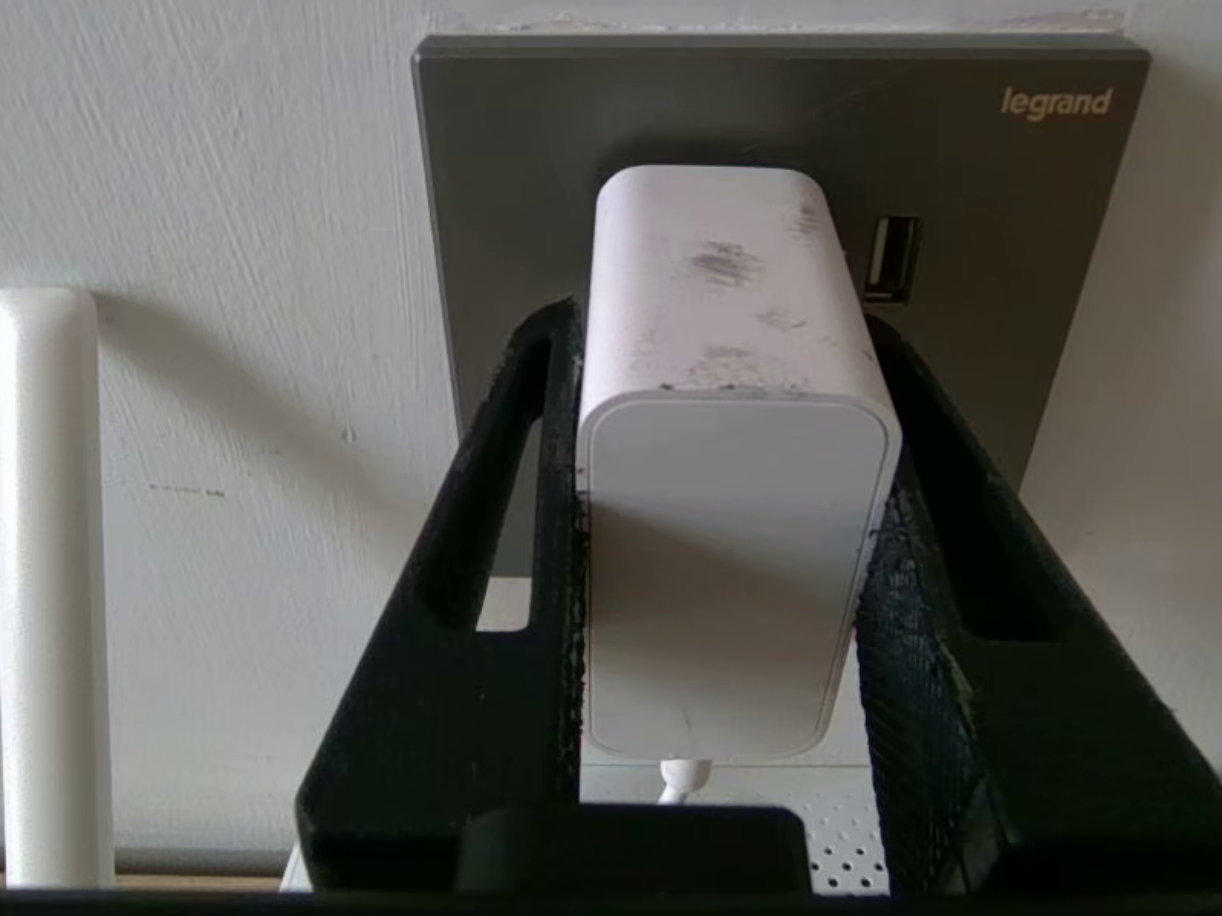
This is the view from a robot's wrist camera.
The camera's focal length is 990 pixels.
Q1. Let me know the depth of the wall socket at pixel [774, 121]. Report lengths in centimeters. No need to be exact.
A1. Maybe 12cm.

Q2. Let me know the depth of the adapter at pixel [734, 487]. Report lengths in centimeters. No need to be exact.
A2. Maybe 10cm.

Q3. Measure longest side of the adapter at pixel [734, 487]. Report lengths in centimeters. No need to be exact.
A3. Looks like 7cm.

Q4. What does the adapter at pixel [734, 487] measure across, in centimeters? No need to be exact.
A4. I'd estimate 3cm.

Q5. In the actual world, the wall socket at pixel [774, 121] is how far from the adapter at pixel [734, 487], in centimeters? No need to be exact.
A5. That's roughly 5cm.

